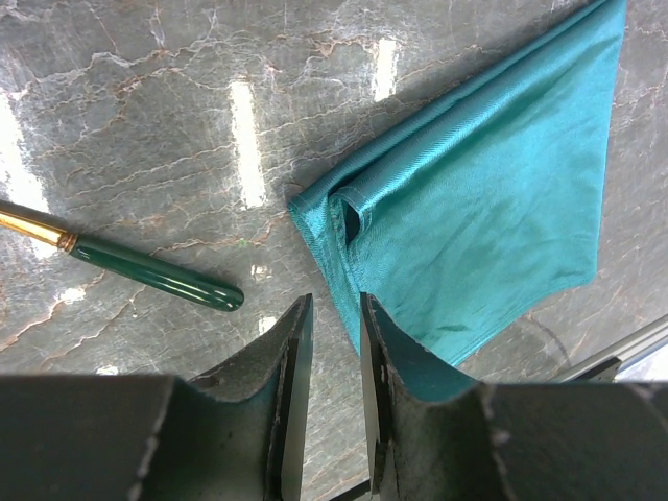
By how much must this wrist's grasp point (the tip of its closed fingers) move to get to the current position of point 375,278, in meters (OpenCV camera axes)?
(0.024, -0.002, 0.114)

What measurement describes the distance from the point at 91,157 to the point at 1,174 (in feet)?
0.098

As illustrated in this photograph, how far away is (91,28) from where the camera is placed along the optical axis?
14.2 centimetres

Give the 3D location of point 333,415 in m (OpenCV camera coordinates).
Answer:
(-0.005, 0.129, 0.320)

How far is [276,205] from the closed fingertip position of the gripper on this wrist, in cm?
8.0

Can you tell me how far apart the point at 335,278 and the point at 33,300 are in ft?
0.470

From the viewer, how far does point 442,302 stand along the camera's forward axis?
1.032ft

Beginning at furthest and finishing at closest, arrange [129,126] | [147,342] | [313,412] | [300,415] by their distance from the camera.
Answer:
[313,412] > [147,342] > [129,126] > [300,415]

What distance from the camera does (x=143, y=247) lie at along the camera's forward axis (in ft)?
0.611

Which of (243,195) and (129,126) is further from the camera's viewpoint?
(243,195)

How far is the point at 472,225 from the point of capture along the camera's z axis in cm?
29.1

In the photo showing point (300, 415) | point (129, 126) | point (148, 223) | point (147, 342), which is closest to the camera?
point (300, 415)

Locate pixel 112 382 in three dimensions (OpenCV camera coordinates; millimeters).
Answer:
(-19, 11, 33)

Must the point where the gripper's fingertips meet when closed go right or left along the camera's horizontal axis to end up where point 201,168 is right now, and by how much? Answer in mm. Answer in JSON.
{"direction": "left", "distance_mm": 60}

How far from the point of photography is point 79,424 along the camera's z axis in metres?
0.031

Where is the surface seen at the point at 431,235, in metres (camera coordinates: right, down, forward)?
(0.061, -0.011, 0.274)

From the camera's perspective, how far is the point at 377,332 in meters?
0.108

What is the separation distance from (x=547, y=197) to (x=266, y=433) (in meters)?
0.317

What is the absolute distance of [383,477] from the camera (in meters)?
0.093

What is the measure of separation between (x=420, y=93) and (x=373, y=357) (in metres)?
0.162

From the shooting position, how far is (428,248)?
278 mm

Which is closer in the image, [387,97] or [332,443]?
[387,97]

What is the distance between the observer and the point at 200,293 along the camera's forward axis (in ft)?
0.660

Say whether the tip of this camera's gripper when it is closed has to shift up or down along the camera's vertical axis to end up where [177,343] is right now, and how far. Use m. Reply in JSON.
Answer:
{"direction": "down", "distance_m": 0.031}

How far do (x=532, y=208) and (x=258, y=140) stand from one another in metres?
0.228

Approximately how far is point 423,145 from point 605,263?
0.334 m
